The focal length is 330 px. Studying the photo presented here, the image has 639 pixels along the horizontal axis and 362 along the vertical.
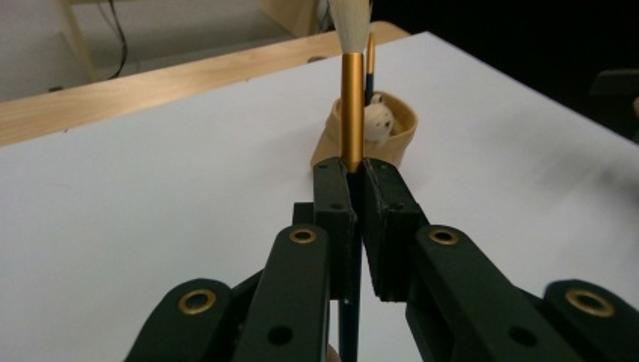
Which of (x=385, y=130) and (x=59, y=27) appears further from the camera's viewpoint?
(x=59, y=27)

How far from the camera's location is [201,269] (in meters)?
0.239

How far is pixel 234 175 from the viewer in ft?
1.000

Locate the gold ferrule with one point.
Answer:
[350,113]

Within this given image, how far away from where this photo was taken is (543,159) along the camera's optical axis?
15.91 inches

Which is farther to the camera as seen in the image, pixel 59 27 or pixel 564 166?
pixel 59 27

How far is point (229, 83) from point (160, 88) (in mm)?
86

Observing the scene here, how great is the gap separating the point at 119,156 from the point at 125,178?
0.099ft

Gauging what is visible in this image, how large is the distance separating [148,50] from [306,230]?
1.964 meters

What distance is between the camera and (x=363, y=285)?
9.95 inches

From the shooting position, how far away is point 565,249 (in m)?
0.311

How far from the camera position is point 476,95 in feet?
1.586

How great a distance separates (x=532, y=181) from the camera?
1.220 ft

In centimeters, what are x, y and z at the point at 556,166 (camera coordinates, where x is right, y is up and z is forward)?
(29.1, 1.7, 39.7)

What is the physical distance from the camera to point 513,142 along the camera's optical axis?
418 millimetres

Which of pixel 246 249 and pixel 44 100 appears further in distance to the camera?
pixel 44 100

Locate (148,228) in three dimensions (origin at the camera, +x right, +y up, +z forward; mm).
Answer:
(-133, -37, 254)

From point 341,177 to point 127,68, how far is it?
1809 millimetres
